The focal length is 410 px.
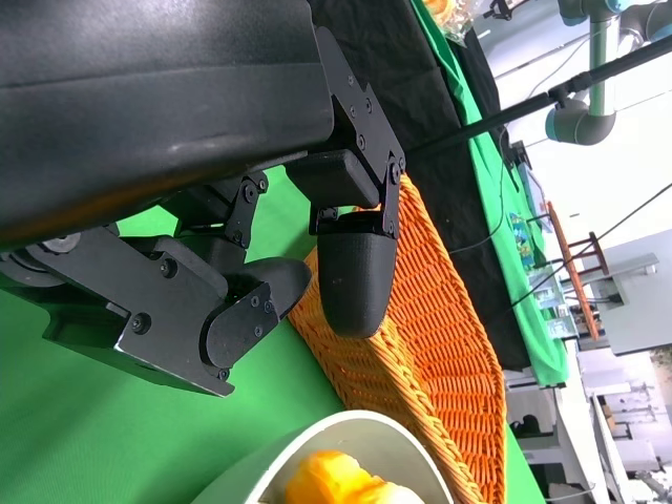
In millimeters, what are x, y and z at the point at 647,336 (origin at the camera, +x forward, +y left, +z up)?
(1165, -875, -242)

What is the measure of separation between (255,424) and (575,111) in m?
1.420

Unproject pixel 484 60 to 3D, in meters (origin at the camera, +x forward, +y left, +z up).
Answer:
(1.135, -0.394, 0.535)

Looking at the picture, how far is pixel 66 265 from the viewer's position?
66 millimetres

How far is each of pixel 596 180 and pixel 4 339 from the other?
2102 millimetres

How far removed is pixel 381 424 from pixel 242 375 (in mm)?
96

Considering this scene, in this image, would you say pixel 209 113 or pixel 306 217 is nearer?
pixel 209 113

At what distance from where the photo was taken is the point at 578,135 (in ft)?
4.287

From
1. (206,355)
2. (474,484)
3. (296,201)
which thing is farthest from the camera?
(296,201)

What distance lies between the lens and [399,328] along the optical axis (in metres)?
0.448

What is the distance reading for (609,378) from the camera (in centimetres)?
514.9

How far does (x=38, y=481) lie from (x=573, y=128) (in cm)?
151.2

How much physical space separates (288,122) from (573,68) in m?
1.908

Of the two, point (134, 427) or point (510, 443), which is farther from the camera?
point (510, 443)

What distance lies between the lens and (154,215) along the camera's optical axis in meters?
0.245

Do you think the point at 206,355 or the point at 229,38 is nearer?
the point at 229,38

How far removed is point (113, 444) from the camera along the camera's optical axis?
18.5 cm

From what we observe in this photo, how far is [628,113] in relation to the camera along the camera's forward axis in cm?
167.6

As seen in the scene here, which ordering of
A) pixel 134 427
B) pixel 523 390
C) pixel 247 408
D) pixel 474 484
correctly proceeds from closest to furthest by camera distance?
1. pixel 134 427
2. pixel 247 408
3. pixel 474 484
4. pixel 523 390

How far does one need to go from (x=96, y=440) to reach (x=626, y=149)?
2.096 metres

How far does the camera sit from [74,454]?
17.1 centimetres

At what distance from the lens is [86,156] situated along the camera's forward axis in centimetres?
4.9

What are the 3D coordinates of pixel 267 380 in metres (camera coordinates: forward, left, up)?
(0.279, 0.052, -0.087)
